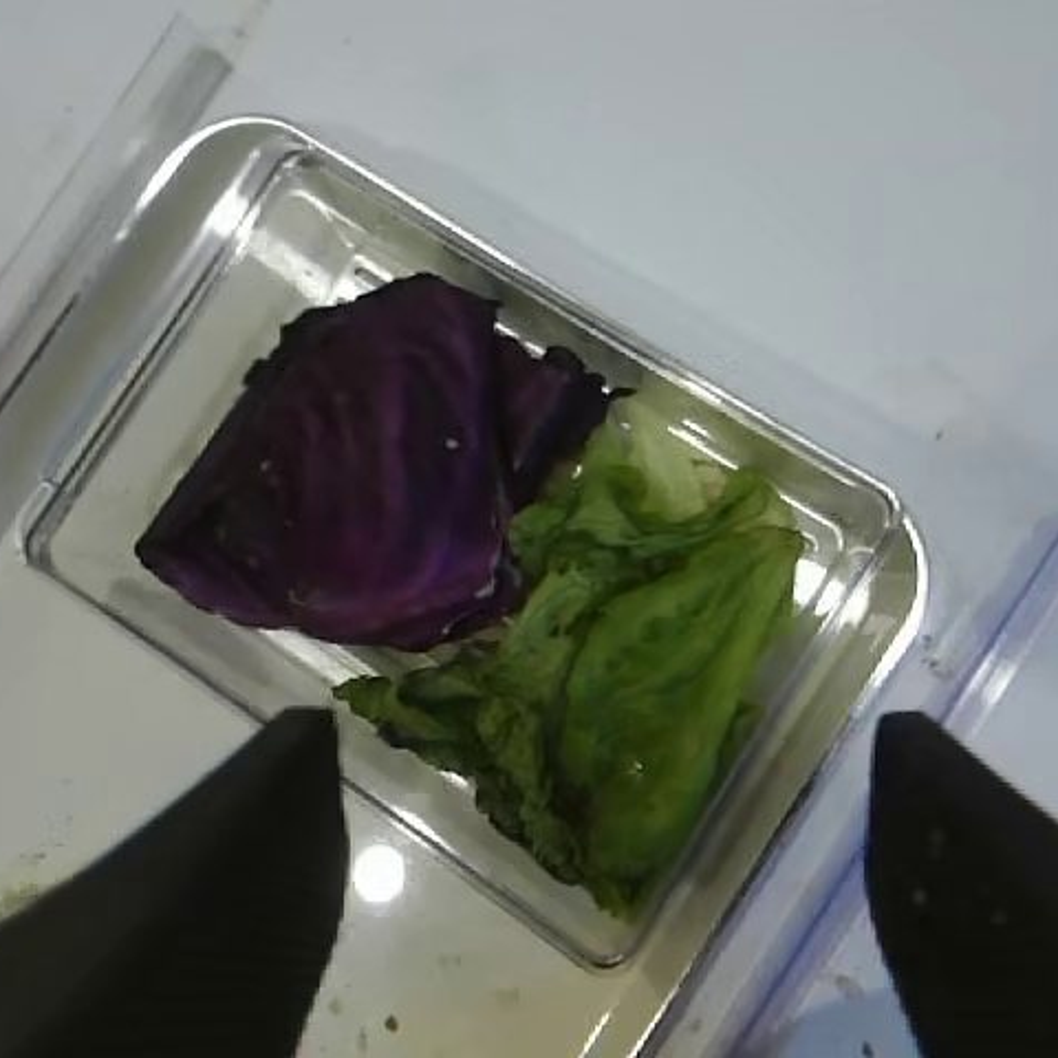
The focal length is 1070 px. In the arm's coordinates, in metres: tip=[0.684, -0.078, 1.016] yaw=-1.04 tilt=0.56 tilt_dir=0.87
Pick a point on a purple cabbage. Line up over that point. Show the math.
Purple cabbage: at (344, 508)
Where the gripper would land: (723, 714)
Error right in the image ≈ -0.098 m
Error up in the image ≈ 0.052 m
Image right, in the arm's axes = (cos(yaw), sin(yaw)) = (cos(-1.04), sin(-1.04)) = (0.506, -0.862)
Image up, in the arm's axes = (-sin(yaw), cos(yaw)) = (0.862, 0.506)
Move = error right * image right + error up * image up = -0.098 * (0.506, -0.862) + 0.052 * (0.862, 0.506) = (-0.005, 0.111) m
Goal = tip + move = (0.684, -0.078) + (-0.005, 0.111) = (0.679, 0.033) m
Distance to move = sqrt((-0.005)^2 + 0.111^2) = 0.111 m
Lined up before moving (within 0.02 m)? 0.111 >= 0.02, so no
